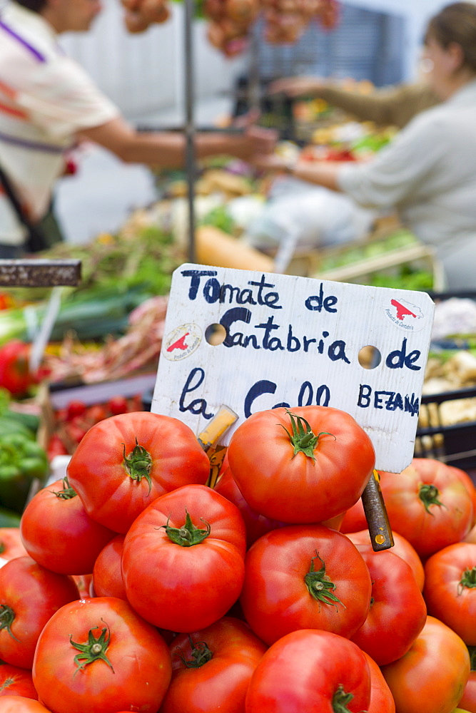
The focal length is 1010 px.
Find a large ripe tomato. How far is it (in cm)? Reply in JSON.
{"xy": [300, 463], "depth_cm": 63.8}
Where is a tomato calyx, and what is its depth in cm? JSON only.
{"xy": [138, 464], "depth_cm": 66.1}
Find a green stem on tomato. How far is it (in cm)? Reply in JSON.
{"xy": [321, 585], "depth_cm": 62.5}
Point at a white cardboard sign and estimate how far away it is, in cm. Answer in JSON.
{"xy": [295, 351], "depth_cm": 74.8}
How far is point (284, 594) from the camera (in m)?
0.62
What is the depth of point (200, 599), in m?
0.60
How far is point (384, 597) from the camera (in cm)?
66.8
